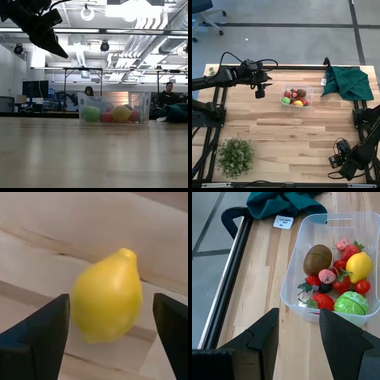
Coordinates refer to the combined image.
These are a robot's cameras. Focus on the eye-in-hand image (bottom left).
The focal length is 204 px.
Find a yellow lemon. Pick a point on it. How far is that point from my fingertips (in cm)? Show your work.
Where the fingertips would meet: pixel (111, 302), depth ≈ 10.9 cm
Yellow lemon: pixel (106, 304), depth ≈ 11.8 cm
Ahead = object depth − fingertip depth = 11.8 − 10.9 = 0.9 cm
Right of the fingertips ≈ -0.2 cm
Down from the fingertips ≈ 0.3 cm
Distance = √(ahead² + right² + down²) = √(0.9² + (-0.2)² + 0.3²) = 1.0 cm
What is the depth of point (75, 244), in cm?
14.5
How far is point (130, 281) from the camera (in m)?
0.12
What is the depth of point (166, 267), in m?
0.14
